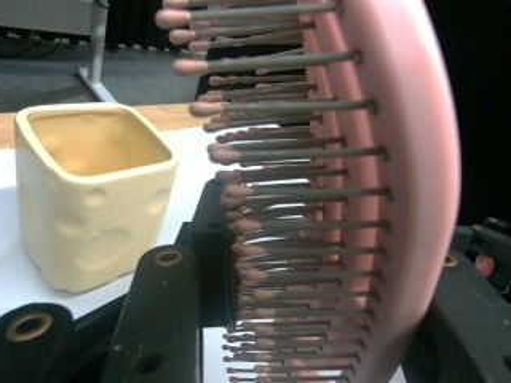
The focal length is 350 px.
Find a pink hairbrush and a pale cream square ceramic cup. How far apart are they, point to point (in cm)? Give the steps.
Pink hairbrush: pixel (340, 197), depth: about 6.1 cm
Pale cream square ceramic cup: pixel (96, 161), depth: about 27.1 cm
Offset across the image: about 13.9 cm
Depth offset = 27.1 - 6.1 = 21.0 cm
Distance = sqrt(offset across the image^2 + depth offset^2) = sqrt(13.9^2 + 21.0^2) = 25.2 cm
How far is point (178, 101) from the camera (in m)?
1.93
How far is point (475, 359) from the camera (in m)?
0.05
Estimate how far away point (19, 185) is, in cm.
22.7
